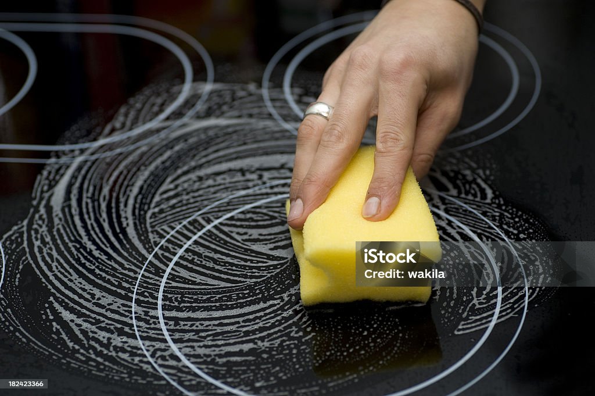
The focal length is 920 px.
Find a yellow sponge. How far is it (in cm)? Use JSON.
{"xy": [351, 228], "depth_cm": 45.7}
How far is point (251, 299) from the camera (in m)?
0.48
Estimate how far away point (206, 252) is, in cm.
50.7
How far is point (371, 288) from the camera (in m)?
0.46
